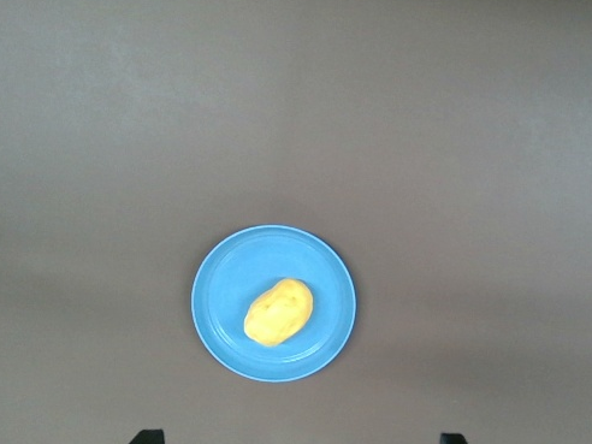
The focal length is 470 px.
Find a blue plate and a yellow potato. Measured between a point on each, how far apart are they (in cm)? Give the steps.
Blue plate: pixel (255, 258), depth ≈ 57.1 cm
Yellow potato: pixel (282, 309), depth ≈ 54.4 cm
Offset across the image ≈ 7.1 cm
Depth offset = 57.1 - 54.4 = 2.7 cm
Distance = √(offset across the image² + depth offset²) = √(7.1² + 2.7²) = 7.6 cm
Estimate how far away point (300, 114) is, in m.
0.539
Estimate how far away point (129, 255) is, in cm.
57.2
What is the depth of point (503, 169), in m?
0.556
